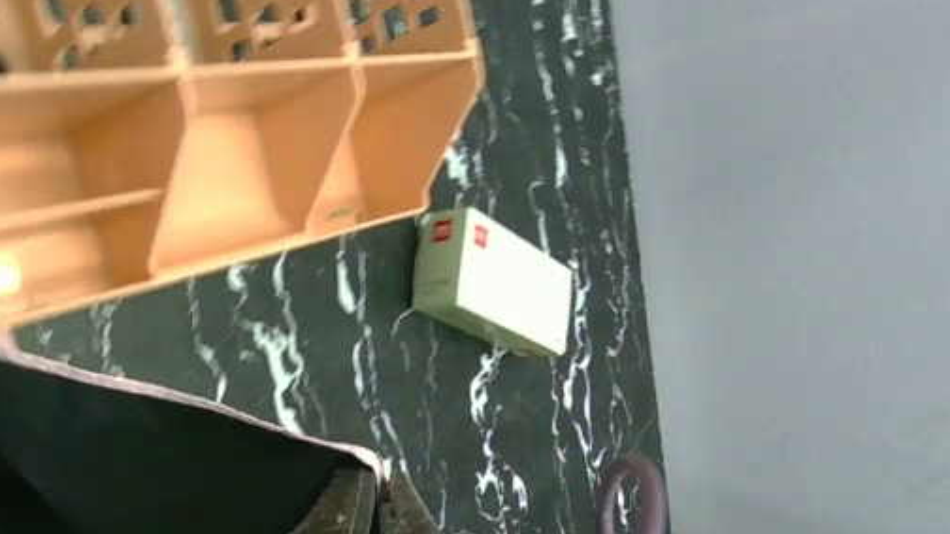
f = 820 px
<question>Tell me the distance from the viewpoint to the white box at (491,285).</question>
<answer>45.6 cm</answer>
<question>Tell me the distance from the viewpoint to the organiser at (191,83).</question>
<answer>25.1 cm</answer>
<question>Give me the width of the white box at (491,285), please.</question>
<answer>6.2 cm</answer>
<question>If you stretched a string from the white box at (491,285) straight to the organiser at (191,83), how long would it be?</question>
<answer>24.1 cm</answer>
